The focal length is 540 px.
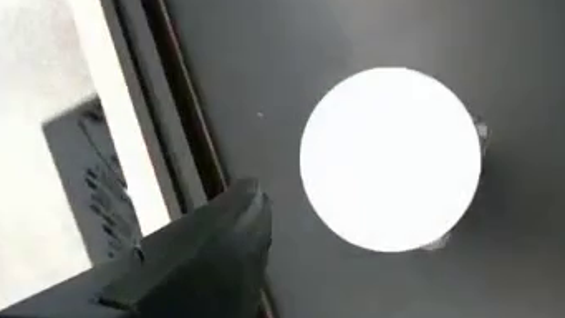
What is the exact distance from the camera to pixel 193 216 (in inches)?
3.53

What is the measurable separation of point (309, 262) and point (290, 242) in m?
0.012

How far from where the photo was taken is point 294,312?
246mm

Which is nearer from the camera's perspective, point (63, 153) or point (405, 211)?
point (405, 211)

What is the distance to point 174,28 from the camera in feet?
0.892

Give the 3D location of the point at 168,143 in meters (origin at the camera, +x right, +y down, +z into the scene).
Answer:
(-0.050, -0.008, 0.256)

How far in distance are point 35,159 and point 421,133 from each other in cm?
139.5

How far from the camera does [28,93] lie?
1.401 meters

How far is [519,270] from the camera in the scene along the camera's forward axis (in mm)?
214

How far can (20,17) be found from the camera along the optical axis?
142.1 centimetres

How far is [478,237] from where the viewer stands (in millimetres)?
220

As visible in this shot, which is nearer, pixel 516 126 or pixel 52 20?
pixel 516 126

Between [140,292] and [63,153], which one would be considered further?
[63,153]

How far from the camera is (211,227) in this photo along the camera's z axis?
0.275 feet

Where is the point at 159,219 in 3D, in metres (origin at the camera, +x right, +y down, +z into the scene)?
(-0.052, 0.026, 0.252)

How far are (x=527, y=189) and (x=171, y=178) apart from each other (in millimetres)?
155

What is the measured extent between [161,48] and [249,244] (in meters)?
0.186

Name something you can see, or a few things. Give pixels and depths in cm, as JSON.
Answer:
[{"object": "round white cap", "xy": [390, 159], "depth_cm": 12.9}]
